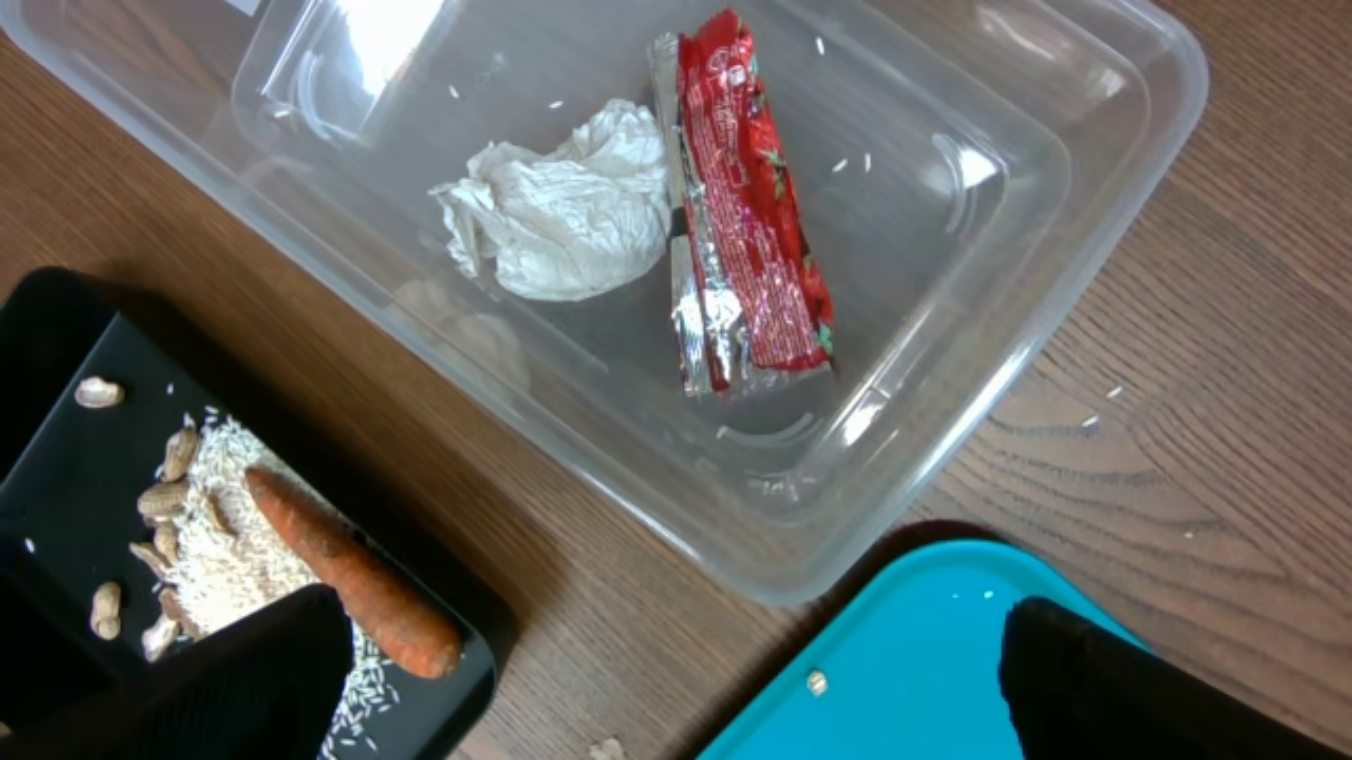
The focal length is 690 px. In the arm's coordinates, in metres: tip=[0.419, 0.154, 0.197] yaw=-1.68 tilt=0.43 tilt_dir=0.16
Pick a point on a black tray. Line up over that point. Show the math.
Black tray: pixel (81, 454)
Spot straight below the gripper: (729, 443)
Error right in the picture ≈ -0.316 m
Error up in the picture ≈ -0.016 m
Picture right, in the arm's axes = (cos(yaw), sin(yaw)) = (cos(-1.68), sin(-1.68)) = (-0.109, -0.994)
Picture up, in the arm's axes = (-sin(yaw), cos(yaw)) = (0.994, -0.109)
Move = error right × picture right + error up × picture up = -0.316 × (-0.109, -0.994) + (-0.016) × (0.994, -0.109) = (0.019, 0.316) m
Target = tip + move = (0.419, 0.154) + (0.019, 0.316) = (0.438, 0.470) m
Distance to move = √(0.019² + 0.316²) = 0.317 m
Lined up to begin with (within 0.02 m)? 0.317 ≥ 0.02, so no
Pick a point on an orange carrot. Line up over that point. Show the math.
Orange carrot: pixel (410, 632)
Spot straight below the gripper: (729, 443)
Error right in the picture ≈ -0.132 m
Error up in the picture ≈ -0.081 m
Picture right, in the arm's axes = (cos(yaw), sin(yaw)) = (cos(-1.68), sin(-1.68)) = (-0.109, -0.994)
Picture up, in the arm's axes = (-sin(yaw), cos(yaw)) = (0.994, -0.109)
Move = error right × picture right + error up × picture up = -0.132 × (-0.109, -0.994) + (-0.081) × (0.994, -0.109) = (-0.066, 0.140) m
Target = tip + move = (0.419, 0.154) + (-0.066, 0.140) = (0.353, 0.294) m
Distance to move = √((-0.066)² + 0.140²) = 0.155 m
Lined up to begin with (within 0.02 m)? 0.155 ≥ 0.02, so no
